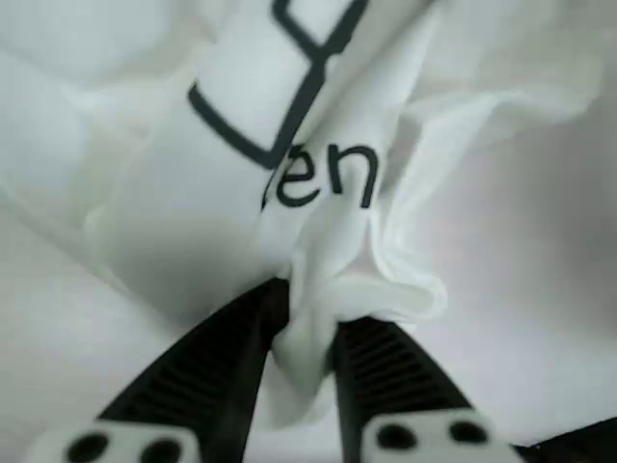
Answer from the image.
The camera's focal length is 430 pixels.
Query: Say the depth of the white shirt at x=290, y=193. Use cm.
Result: Depth: 15 centimeters.
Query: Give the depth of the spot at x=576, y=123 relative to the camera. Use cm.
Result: The depth is 13 centimeters.
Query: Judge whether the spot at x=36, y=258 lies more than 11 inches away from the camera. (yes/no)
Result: no
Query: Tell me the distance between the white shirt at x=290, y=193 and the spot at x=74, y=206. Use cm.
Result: Straight line: 7 centimeters.
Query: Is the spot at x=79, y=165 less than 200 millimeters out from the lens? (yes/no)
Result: yes
